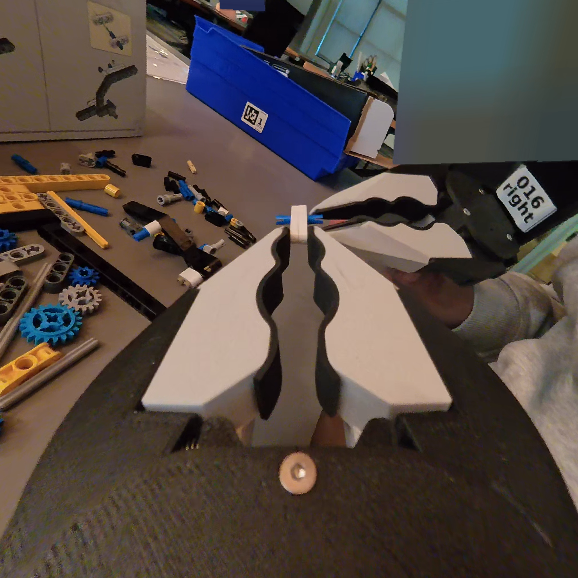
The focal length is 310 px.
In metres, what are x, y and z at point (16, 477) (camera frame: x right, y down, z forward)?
(-0.089, 0.061, 0.116)

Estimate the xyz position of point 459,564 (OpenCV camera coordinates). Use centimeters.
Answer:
(2.3, 3.6, 4.4)

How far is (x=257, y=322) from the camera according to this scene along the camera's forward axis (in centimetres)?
8.5

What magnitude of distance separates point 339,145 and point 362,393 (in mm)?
429

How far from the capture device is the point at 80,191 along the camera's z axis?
22.2 cm

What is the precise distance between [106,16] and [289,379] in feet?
1.009

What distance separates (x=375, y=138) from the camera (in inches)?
18.46

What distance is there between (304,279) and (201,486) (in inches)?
8.99

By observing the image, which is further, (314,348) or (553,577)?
(314,348)

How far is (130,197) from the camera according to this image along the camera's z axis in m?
0.242

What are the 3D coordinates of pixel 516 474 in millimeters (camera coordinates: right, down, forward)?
(39, 31, 55)

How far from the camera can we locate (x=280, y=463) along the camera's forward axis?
55 millimetres

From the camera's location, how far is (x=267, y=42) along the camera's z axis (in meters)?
2.095

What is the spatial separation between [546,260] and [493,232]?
12.756ft

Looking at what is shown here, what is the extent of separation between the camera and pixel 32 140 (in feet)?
0.762

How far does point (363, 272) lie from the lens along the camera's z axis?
10.2 cm

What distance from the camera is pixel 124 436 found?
0.063 m

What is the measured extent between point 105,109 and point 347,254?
0.281m

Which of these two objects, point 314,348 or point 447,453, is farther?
point 314,348

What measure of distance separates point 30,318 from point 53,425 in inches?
1.86
